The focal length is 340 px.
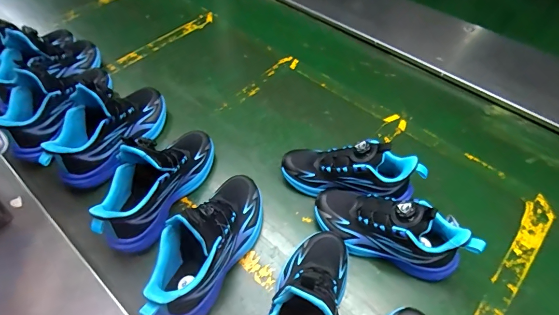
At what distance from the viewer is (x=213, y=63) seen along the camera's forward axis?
0.88 meters

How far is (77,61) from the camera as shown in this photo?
0.80 metres

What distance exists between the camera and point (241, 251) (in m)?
0.54

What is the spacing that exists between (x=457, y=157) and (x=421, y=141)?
0.08 metres

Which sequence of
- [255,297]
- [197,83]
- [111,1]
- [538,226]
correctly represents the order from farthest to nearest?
[111,1]
[197,83]
[538,226]
[255,297]

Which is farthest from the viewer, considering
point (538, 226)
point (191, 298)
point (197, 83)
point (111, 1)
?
point (111, 1)

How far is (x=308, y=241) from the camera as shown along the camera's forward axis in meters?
0.53

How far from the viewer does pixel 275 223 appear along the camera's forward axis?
59.4cm

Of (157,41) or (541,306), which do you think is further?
(157,41)

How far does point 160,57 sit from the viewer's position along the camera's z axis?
2.887 feet

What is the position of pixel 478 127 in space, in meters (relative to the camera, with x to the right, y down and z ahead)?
(0.426, -0.065, 0.738)

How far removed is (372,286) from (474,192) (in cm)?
29.2

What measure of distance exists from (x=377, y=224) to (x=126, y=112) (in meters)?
0.49

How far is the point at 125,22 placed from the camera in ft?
3.29

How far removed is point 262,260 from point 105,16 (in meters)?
0.88

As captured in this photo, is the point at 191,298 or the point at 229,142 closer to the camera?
the point at 191,298

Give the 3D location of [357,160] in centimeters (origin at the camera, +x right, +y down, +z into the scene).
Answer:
(12.6, 0.5, 55.4)

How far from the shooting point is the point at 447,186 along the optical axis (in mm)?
666

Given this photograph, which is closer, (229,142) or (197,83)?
(229,142)

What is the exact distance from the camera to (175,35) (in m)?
0.94

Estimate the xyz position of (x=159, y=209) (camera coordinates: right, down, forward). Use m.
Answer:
(-0.195, 0.085, 0.557)

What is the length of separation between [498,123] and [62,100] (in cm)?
89.6

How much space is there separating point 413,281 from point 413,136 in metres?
0.31
